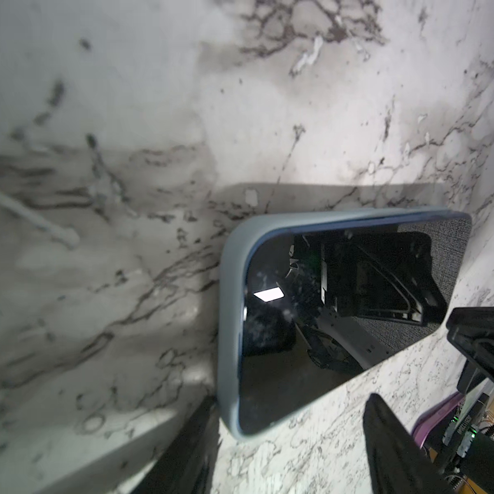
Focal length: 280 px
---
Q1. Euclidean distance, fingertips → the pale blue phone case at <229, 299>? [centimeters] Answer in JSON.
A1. {"answer_cm": 4.3}

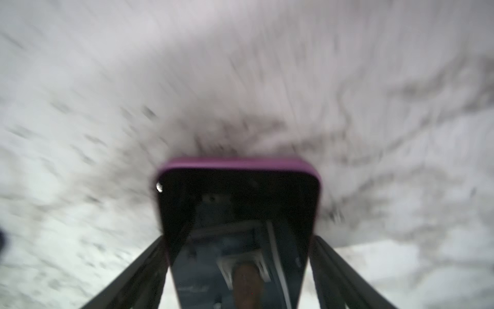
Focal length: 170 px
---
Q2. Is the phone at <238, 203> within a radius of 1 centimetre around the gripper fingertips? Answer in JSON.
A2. {"answer": false}

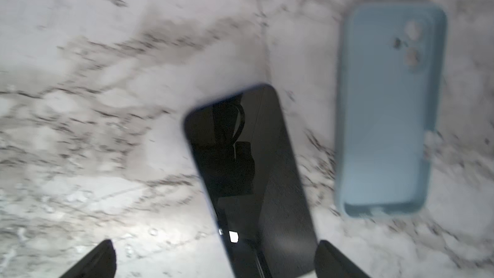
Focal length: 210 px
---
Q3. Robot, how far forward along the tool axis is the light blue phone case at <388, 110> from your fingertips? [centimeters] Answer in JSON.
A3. {"answer_cm": 9.2}

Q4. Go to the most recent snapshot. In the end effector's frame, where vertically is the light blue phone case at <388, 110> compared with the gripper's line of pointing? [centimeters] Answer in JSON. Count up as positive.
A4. {"up_cm": 3.0}

